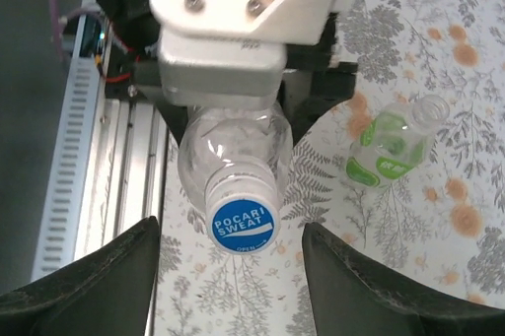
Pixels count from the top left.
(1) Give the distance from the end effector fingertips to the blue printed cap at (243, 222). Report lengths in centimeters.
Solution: About 0.6 cm straight-line.
